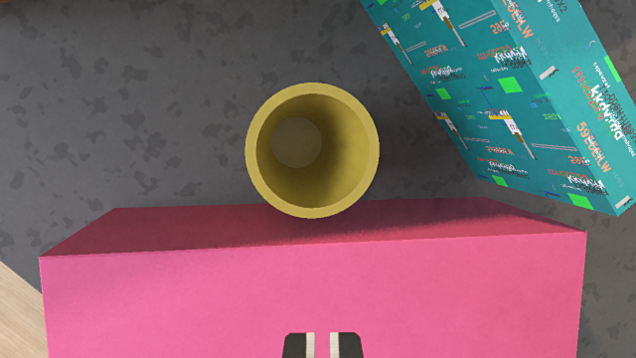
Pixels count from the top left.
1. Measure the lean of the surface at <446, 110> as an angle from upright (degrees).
0
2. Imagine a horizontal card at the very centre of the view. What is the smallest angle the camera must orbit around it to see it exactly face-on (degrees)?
12
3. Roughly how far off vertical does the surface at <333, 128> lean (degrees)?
8
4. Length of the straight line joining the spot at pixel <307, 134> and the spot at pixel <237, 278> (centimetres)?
10.3
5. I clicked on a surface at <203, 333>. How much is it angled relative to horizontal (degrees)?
0
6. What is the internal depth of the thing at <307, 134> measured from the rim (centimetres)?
6.9
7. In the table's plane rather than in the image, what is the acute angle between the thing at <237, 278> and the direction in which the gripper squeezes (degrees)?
1
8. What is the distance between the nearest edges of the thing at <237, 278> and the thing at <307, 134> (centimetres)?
0.8
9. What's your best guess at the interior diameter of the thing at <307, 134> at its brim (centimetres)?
4.7
